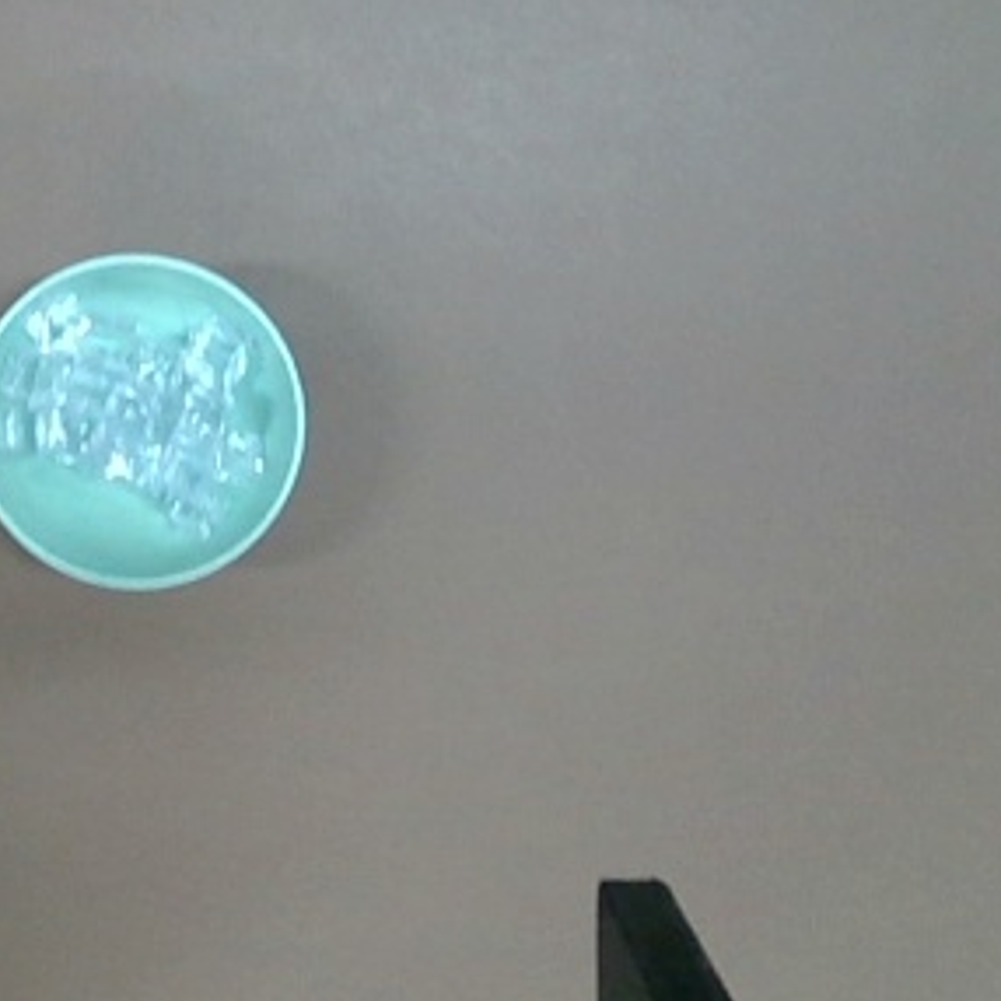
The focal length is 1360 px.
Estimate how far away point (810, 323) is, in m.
0.60
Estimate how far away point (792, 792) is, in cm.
63.2
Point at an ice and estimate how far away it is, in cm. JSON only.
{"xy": [134, 418], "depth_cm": 56.9}
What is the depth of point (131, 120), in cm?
57.3
